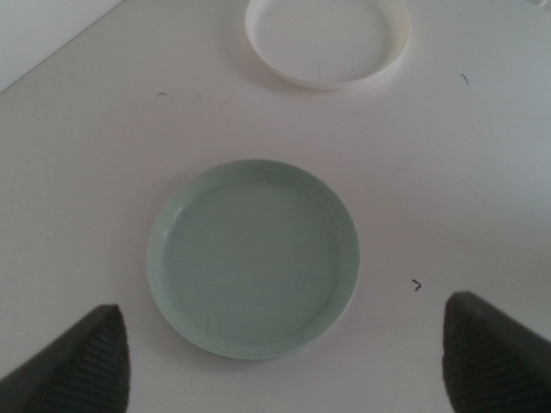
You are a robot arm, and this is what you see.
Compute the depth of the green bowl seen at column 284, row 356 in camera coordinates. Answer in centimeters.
Maybe 43.6 centimeters.

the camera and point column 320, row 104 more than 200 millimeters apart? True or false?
true

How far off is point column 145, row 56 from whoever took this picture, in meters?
About 0.627 meters.

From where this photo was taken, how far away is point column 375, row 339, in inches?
Around 17.4 inches.

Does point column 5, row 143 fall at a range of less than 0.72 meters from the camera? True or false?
true

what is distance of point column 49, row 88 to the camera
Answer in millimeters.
That's 602 millimeters.

